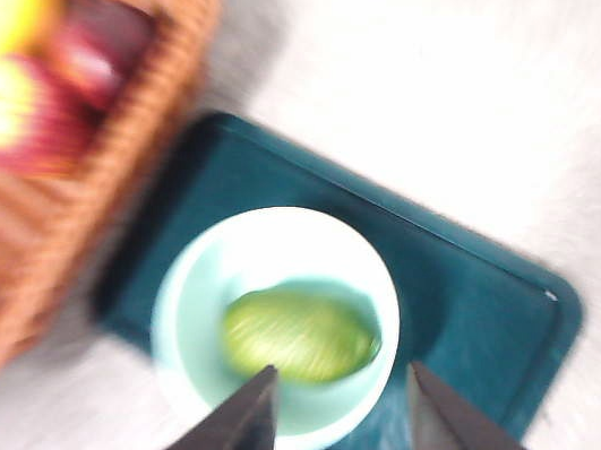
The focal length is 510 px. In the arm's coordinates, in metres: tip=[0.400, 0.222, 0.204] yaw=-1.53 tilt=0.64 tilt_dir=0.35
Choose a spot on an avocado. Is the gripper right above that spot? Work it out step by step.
Avocado: pixel (299, 337)
Going straight down, the gripper lands at: (406, 381)
Gap right in the image ≈ -0.047 m
Gap up in the image ≈ 0.020 m
Image right, in the arm's axes = (cos(yaw), sin(yaw)) = (cos(-1.53), sin(-1.53)) = (0.041, -0.999)
Image up, in the arm's axes = (-sin(yaw), cos(yaw)) = (0.999, 0.041)
Move = gap right · image right + gap up · image up = -0.047 · (0.041, -0.999) + 0.020 · (0.999, 0.041) = (0.018, 0.048) m
Goal = tip + move = (0.400, 0.222) + (0.018, 0.048) = (0.418, 0.270) m
Length of the move = √(0.018² + 0.048²) = 0.051 m
Lined up (within 0.02 m)? 0.051 ≥ 0.02, so no
